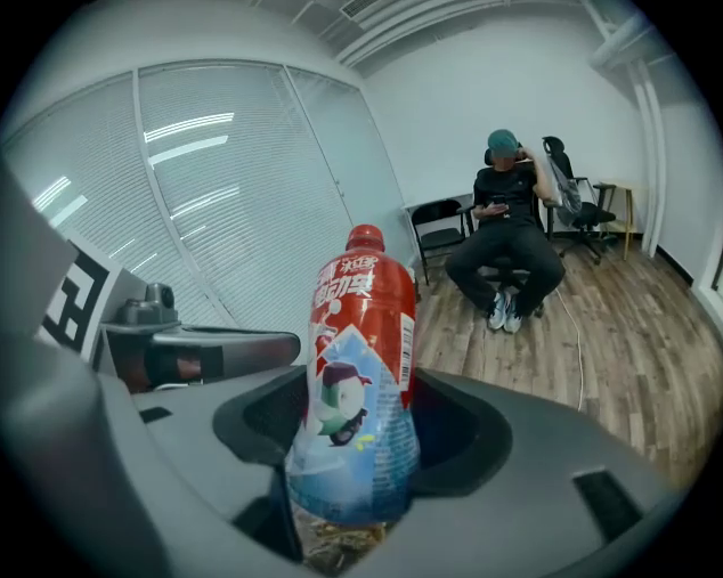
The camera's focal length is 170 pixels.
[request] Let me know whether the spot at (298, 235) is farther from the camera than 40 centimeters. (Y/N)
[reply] Y.
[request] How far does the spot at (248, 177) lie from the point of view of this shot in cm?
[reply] Maybe 70.3 centimeters.
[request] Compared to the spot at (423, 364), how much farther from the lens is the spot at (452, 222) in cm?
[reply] Around 76.1 centimeters deeper.
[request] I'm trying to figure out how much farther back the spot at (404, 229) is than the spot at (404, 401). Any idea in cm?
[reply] Estimated 182.3 centimeters.
